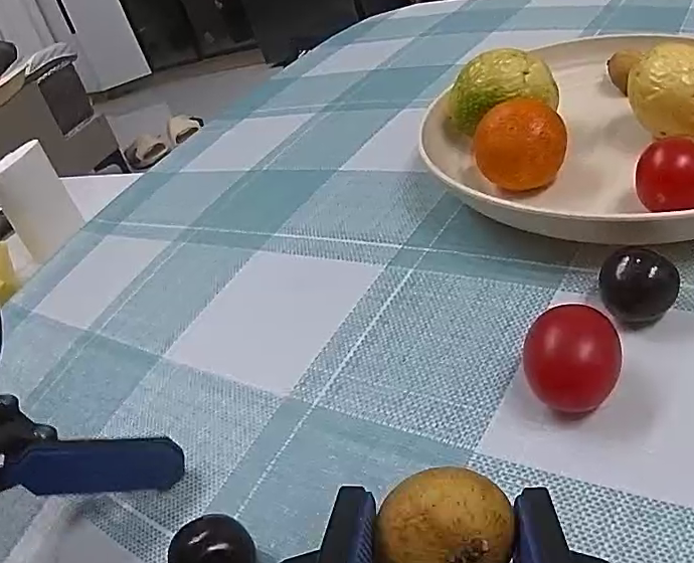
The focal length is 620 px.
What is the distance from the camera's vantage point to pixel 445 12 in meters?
0.55

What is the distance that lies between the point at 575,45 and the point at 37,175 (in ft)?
1.78

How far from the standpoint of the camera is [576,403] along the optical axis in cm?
15.5

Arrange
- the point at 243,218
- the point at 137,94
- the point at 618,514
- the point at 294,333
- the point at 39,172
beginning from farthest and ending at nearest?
the point at 137,94, the point at 39,172, the point at 243,218, the point at 294,333, the point at 618,514

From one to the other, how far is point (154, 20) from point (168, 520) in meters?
2.87

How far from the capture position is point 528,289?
0.21m

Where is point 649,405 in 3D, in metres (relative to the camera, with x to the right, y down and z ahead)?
(0.086, 0.035, 0.159)

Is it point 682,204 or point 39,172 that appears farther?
point 39,172

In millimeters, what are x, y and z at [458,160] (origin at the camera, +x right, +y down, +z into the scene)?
(51, -58, 287)

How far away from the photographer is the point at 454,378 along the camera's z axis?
0.19m

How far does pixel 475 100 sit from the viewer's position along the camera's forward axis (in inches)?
10.64

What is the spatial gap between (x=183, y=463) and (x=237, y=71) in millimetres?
2533

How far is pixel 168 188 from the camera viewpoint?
1.357 feet

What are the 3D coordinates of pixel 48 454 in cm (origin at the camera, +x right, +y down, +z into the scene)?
(-9.7, 5.1, 17.5)

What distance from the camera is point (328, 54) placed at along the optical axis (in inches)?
21.61

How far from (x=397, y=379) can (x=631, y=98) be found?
0.536 ft

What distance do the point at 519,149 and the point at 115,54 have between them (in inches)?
123.56

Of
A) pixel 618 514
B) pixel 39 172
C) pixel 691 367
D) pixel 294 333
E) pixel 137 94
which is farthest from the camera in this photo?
pixel 137 94

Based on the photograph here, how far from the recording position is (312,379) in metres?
0.22

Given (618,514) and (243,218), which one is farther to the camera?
(243,218)

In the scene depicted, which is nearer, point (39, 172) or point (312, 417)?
point (312, 417)

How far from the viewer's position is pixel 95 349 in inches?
11.39
